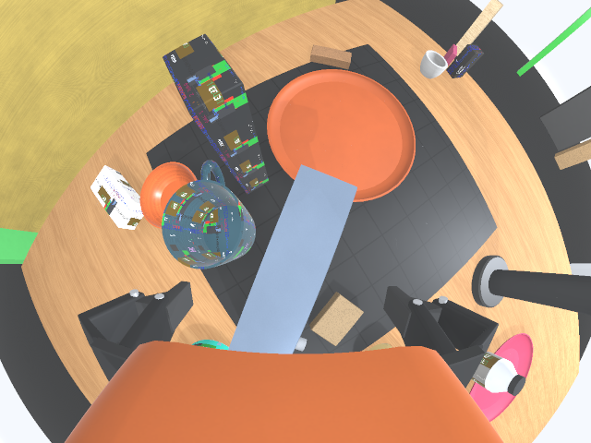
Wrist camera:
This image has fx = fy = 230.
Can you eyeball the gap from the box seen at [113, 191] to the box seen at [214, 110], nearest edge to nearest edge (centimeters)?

roughly 14 cm

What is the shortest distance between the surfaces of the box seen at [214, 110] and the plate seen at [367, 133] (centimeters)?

roughly 2 cm

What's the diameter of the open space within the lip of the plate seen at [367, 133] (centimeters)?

roughly 21 cm

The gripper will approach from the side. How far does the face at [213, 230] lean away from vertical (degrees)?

roughly 90 deg

